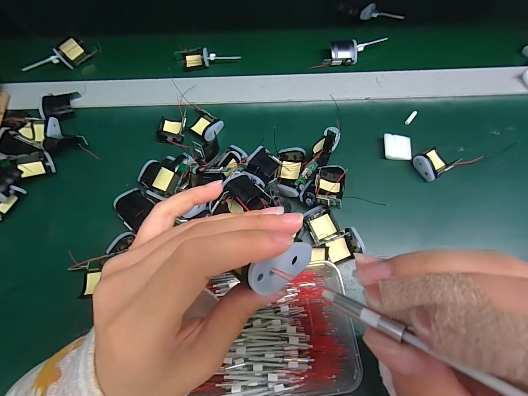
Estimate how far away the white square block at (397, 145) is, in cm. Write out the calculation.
Edge pixels: (383, 146), (411, 146)
True span ~ 3.7 cm
Span in the image = 411 - 383 = 28 px
Focal length ~ 270 px
Depth = focal length * true span / span in the image = 270 * 3.7 / 28 = 35.7 cm
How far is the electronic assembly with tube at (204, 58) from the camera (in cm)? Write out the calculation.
Edge pixels: (183, 63), (241, 56)
True span ~ 9.5 cm
Span in the image = sqrt((241 - 183)**2 + (63 - 56)**2) = 58 px
Depth = focal length * true span / span in the image = 270 * 9.5 / 58 = 44.2 cm
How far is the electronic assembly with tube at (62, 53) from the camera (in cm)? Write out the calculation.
Edge pixels: (21, 70), (99, 47)
True span ~ 13.0 cm
Span in the image = sqrt((99 - 21)**2 + (70 - 47)**2) = 81 px
Depth = focal length * true span / span in the image = 270 * 13.0 / 81 = 43.3 cm
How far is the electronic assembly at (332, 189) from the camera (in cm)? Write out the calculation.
Edge pixels: (330, 165), (330, 206)
True span ~ 5.0 cm
Span in the image = 206 - 165 = 41 px
Depth = focal length * true span / span in the image = 270 * 5.0 / 41 = 32.9 cm
